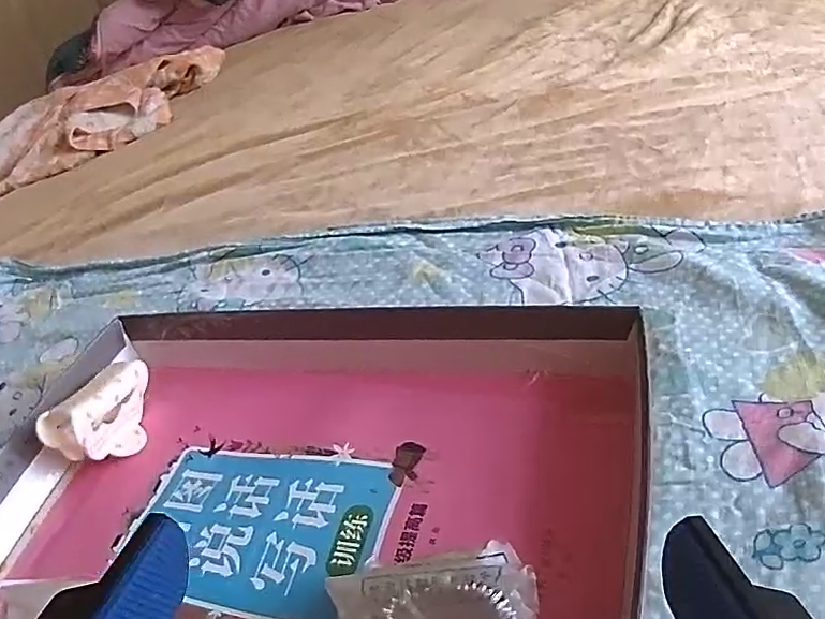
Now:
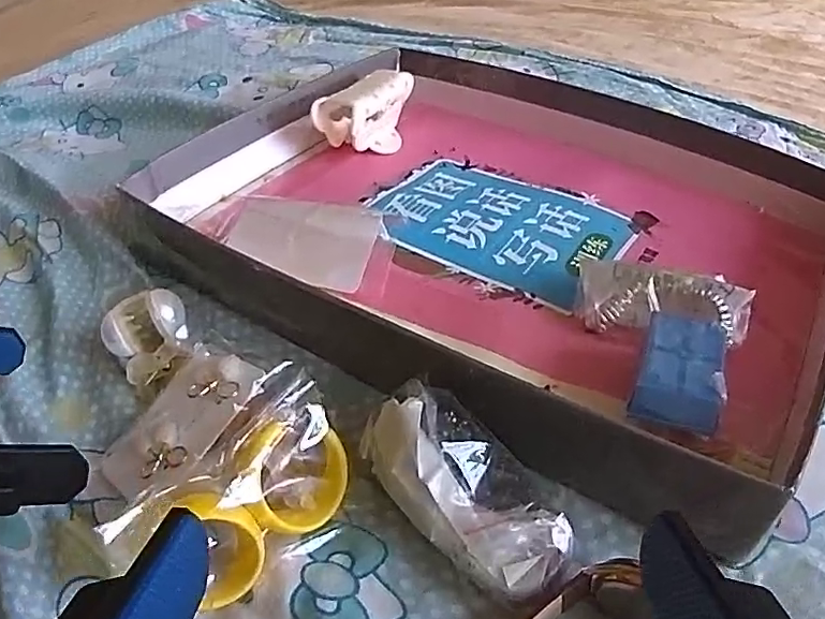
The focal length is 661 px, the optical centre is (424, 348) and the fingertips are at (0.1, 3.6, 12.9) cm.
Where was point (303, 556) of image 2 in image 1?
out of view
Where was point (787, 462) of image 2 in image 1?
out of view
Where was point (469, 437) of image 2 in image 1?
out of view
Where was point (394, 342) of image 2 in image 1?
out of view
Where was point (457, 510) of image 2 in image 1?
out of view
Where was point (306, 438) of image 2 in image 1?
out of view
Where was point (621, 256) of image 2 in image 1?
[383, 536]
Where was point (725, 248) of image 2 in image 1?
[506, 452]
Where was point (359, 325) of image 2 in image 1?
out of view
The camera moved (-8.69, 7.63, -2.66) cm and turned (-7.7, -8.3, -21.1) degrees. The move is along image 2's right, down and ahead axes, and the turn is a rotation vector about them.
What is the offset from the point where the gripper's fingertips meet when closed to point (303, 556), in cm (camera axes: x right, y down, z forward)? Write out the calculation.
In image 1: out of view, so can't triangulate
Depth ≈ 19.7 cm
Right of the camera ≈ -3.8 cm
Down from the camera ≈ 6.5 cm
From the fingertips = (right, down, depth) - fingertips = (-3.8, 6.5, 19.7) - (0.1, 3.6, 12.9) = (-3.9, 2.9, 6.8) cm
Is that point where the fingertips would close? no
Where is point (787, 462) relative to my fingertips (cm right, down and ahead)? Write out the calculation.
In image 1: out of view, so can't triangulate
Depth ≈ 18.2 cm
Right of the camera ≈ 11.4 cm
Down from the camera ≈ 3.6 cm
From the fingertips = (right, down, depth) - fingertips = (11.4, 3.6, 18.2) - (0.1, 3.6, 12.9) = (11.3, 0.0, 5.3) cm
Is that point where the fingertips would close? no
